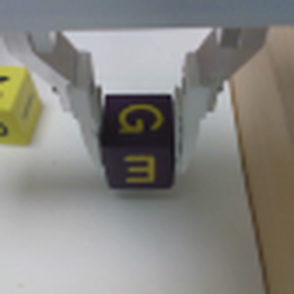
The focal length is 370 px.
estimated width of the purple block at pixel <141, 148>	0.04 meters
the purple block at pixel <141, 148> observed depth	0.18 meters
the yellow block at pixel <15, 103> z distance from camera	0.21 meters
